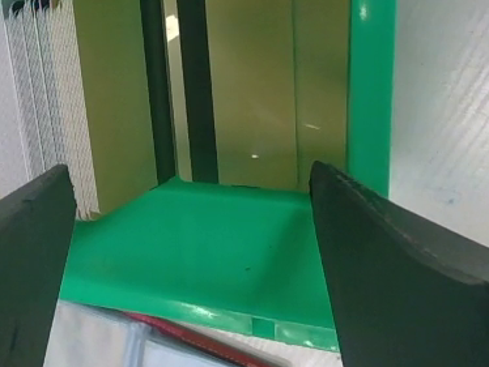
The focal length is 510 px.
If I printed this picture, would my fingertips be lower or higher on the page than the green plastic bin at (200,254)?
In the picture, the fingertips appear higher than the green plastic bin at (200,254).
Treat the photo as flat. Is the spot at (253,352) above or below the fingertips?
The spot at (253,352) appears below the fingertips in the photo.
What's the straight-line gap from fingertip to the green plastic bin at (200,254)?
5 centimetres, roughly.
